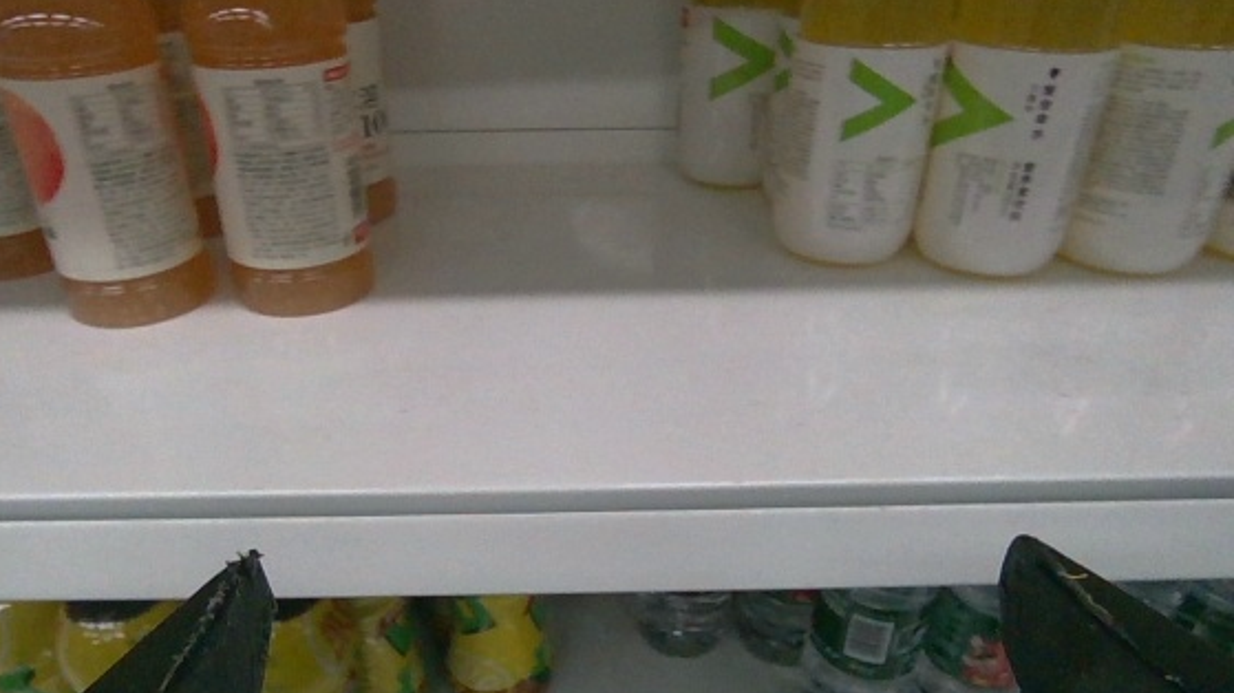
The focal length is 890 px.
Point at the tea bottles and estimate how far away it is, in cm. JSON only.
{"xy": [155, 89], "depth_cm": 34.7}
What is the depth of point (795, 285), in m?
0.40
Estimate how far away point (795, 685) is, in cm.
57.1
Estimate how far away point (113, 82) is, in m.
0.33
